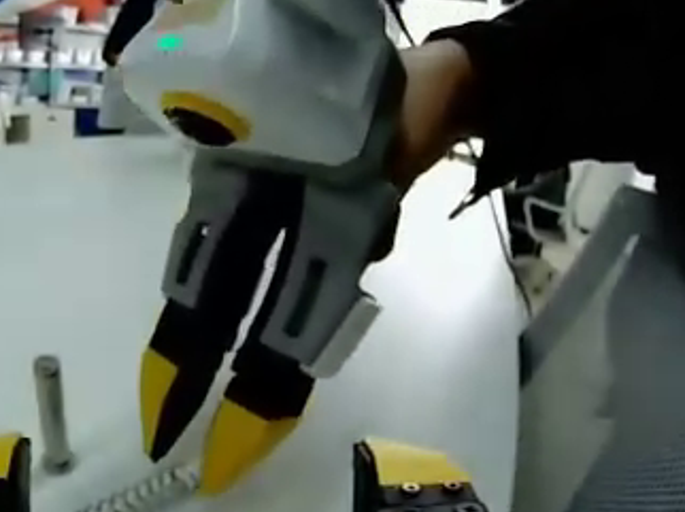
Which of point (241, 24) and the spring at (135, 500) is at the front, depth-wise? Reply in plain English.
When point (241, 24) and the spring at (135, 500) are compared by distance to the camera, the closer is point (241, 24).
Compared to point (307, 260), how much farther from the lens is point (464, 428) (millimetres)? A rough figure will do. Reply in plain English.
Subtracting the depth of point (307, 260) from that of point (464, 428) gives 103 millimetres.
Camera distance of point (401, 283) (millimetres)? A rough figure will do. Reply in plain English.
Along the camera's viewing axis, point (401, 283) is 461 millimetres out.
